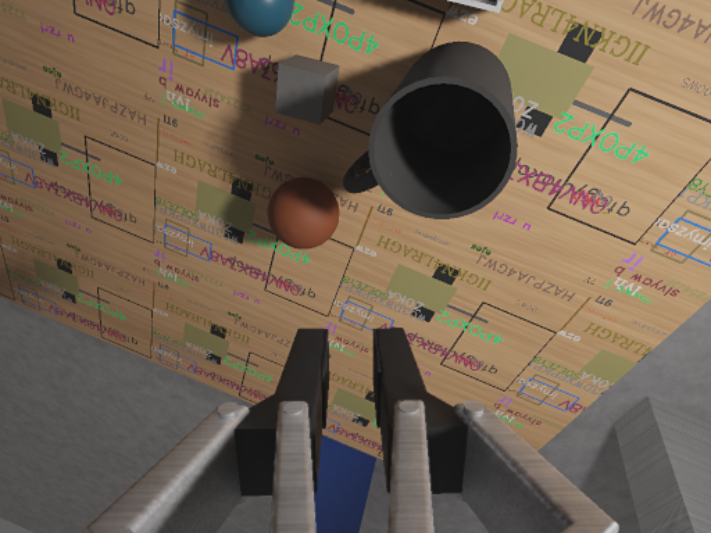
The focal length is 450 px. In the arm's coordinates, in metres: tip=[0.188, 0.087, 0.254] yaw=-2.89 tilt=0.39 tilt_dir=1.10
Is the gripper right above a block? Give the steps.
Block: at (306, 89)
Going straight down, the gripper lands at: (427, 141)
Offset right in the image ≈ -0.080 m
Offset up in the image ≈ 0.037 m
Image right, in the arm's axes = (cos(yaw), sin(yaw)) = (cos(-2.89), sin(-2.89)) = (-0.969, -0.249)
Image up, in the arm's axes = (-sin(yaw), cos(yaw)) = (0.249, -0.969)
Move = offset right · image right + offset up · image up = -0.080 · (-0.969, -0.249) + 0.037 · (0.249, -0.969) = (0.087, -0.016) m
Target = tip + move = (0.188, 0.087) + (0.087, -0.016) = (0.275, 0.071) m
Distance to move = √(0.087² + (-0.016)²) = 0.088 m
Lined up (within 0.02 m)? 0.088 ≥ 0.02, so no
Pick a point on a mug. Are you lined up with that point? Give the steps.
Mug: at (443, 135)
Going straight down, the gripper lands at: (427, 141)
Offset right in the image ≈ 0.010 m
Offset up in the image ≈ 0.005 m
Image right, in the arm's axes = (cos(yaw), sin(yaw)) = (cos(-2.89), sin(-2.89)) = (-0.969, -0.249)
Image up, in the arm's axes = (-sin(yaw), cos(yaw)) = (0.249, -0.969)
Move = offset right · image right + offset up · image up = 0.010 · (-0.969, -0.249) + 0.005 · (0.249, -0.969) = (-0.008, -0.007) m
Target = tip + move = (0.188, 0.087) + (-0.008, -0.007) = (0.180, 0.080) m
Distance to move = √((-0.008)² + (-0.007)²) = 0.011 m
Lined up (within 0.02 m)? 0.011 < 0.02, so yes
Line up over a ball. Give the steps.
Ball: at (303, 213)
Going straight down, the gripper lands at: (427, 141)
Offset right in the image ≈ -0.081 m
Offset up in the image ≈ -0.045 m
Image right, in the arm's axes = (cos(yaw), sin(yaw)) = (cos(-2.89), sin(-2.89)) = (-0.969, -0.249)
Image up, in the arm's axes = (-sin(yaw), cos(yaw)) = (0.249, -0.969)
Move = offset right · image right + offset up · image up = -0.081 · (-0.969, -0.249) + (-0.045) · (0.249, -0.969) = (0.067, 0.064) m
Target = tip + move = (0.188, 0.087) + (0.067, 0.064) = (0.255, 0.151) m
Distance to move = √(0.067² + 0.064²) = 0.093 m
Already lined up (within 0.02 m)? 0.093 ≥ 0.02, so no
